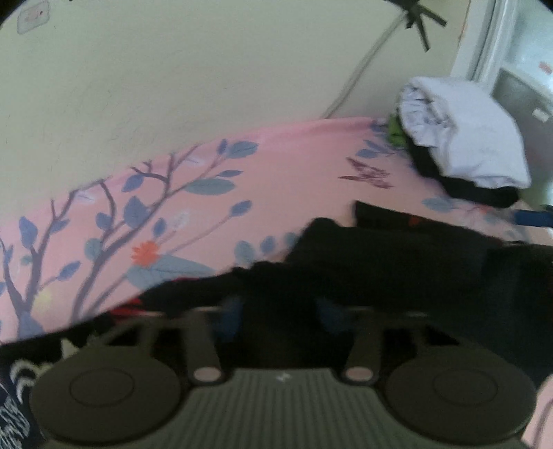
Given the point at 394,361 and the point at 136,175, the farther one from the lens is the point at 136,175.
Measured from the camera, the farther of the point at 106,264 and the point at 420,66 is the point at 420,66.
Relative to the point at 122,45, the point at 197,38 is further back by 0.039 m.
